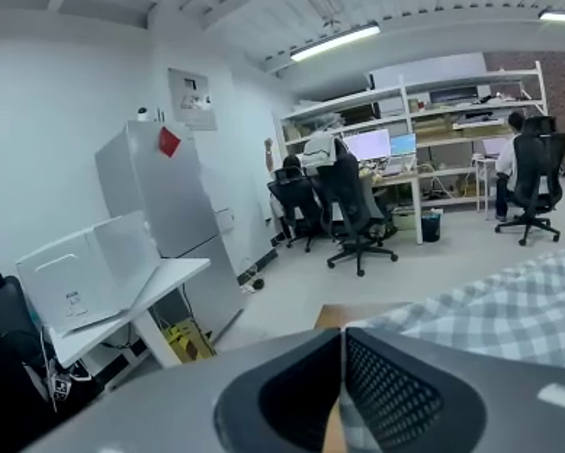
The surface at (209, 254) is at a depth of 5 feet.
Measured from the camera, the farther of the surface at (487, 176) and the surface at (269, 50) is the surface at (269, 50).
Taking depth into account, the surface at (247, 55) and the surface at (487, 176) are 12 feet apart.
